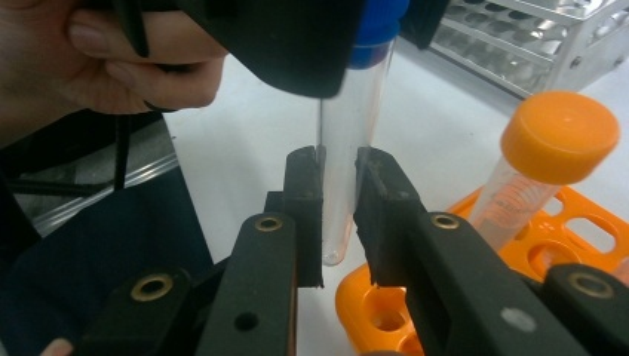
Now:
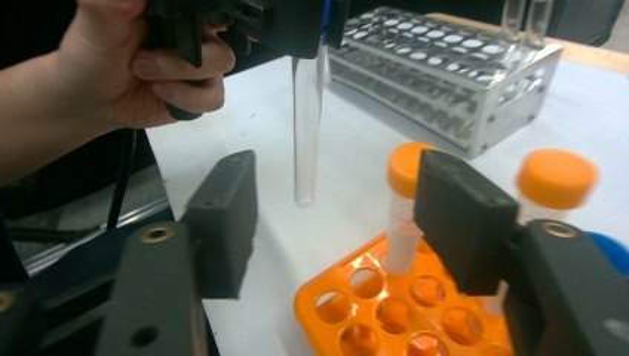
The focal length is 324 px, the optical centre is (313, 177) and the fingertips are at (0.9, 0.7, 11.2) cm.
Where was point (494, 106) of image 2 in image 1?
[582, 45]
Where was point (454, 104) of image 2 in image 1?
[522, 43]
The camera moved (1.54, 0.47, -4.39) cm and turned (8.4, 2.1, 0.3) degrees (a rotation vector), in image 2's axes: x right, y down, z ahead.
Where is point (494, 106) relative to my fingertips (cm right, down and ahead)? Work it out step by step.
In image 1: (582, 45)
Lens distortion: small
With the camera's turn undone = (582, 45) rotated by (-8.4, -2.1, -0.3) degrees = (550, 99)
Disparity in x = 550 - 494 = 56 px
Pixels from centre = 550 - 313 = 237 px
Depth = (focal length * move right - pixels from centre * move ahead) / disparity = (324 * 1.54 - 237 * (-4.39)) / 56 = (498.96 - (-1040.43)) / 56 = 1539.39 / 56 = 27.5 cm
Right of the camera ~ 15.5 cm
Down from the camera ~ -6.2 cm
From the fingertips = (right, down, depth) - fingertips = (15.5, -6.2, 27.5) - (0.9, 0.7, 11.2) = (14.6, -6.9, 16.3) cm
Would closing now pinch that exact spot? no
